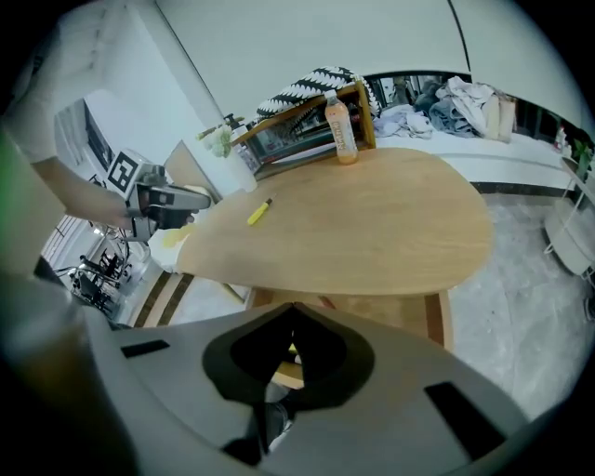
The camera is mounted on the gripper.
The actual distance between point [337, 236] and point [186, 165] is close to 160.9 cm.
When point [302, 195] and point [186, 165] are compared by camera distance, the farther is point [186, 165].
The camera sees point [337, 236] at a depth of 23.9 cm.
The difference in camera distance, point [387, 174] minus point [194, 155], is -72.1 cm.
